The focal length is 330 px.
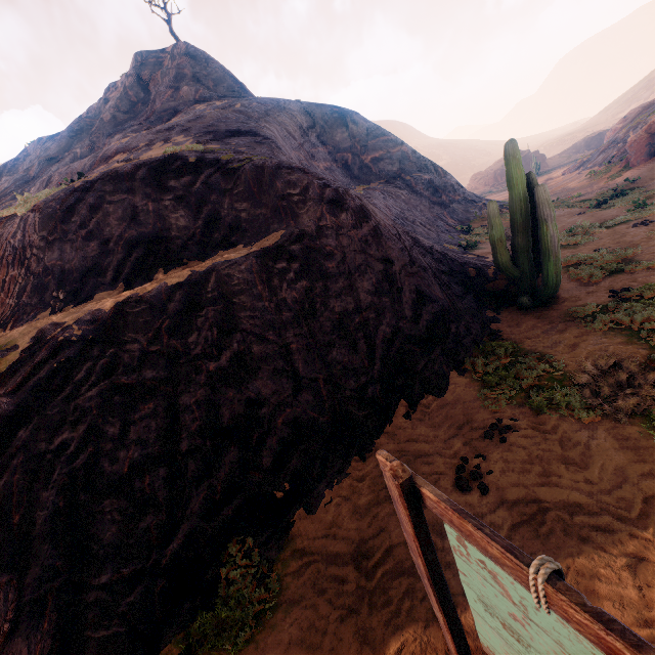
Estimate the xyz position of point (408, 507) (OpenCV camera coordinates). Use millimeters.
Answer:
(498, 1100, 2006)

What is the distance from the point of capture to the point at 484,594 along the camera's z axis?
1.82 metres

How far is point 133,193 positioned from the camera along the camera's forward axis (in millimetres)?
8125

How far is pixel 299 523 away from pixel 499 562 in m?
3.57

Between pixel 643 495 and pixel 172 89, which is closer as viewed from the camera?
pixel 643 495

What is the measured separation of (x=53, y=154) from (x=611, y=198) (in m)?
37.1

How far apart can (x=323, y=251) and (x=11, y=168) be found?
4225 centimetres

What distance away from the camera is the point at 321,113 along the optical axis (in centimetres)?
2364

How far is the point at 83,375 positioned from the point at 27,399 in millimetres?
710

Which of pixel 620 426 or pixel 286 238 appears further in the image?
pixel 286 238

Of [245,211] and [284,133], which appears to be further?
[284,133]

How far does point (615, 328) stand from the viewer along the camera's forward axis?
21.6 ft

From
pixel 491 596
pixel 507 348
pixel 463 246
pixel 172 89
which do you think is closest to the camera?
pixel 491 596

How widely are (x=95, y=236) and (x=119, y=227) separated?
0.55m

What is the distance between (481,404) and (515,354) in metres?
1.85

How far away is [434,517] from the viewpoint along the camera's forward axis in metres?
3.96

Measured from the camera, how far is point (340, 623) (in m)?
3.30

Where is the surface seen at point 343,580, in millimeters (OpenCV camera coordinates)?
(177, 2832, 3662)

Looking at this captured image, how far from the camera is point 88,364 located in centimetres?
486

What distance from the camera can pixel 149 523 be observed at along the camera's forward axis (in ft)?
13.3

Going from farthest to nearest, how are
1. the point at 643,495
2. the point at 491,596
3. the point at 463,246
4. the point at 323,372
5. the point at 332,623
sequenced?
1. the point at 463,246
2. the point at 323,372
3. the point at 643,495
4. the point at 332,623
5. the point at 491,596

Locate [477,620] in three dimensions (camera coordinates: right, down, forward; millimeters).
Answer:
(941, 1840, 2055)

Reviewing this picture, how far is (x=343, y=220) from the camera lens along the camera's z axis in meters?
7.51
